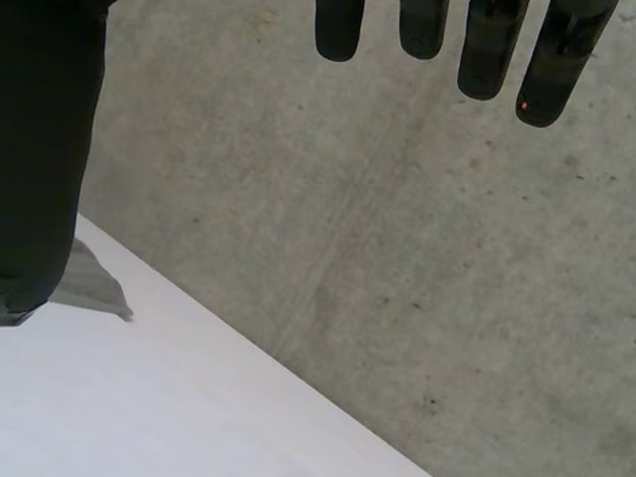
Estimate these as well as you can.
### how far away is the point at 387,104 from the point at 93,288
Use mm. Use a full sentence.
The distance separating the point at 93,288 and the point at 387,104 is roughly 433 millimeters.

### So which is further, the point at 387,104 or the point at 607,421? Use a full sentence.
When the point at 387,104 and the point at 607,421 are compared by camera distance, the farther is the point at 387,104.

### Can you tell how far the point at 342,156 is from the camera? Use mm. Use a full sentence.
The point at 342,156 sits 703 millimeters from the camera.

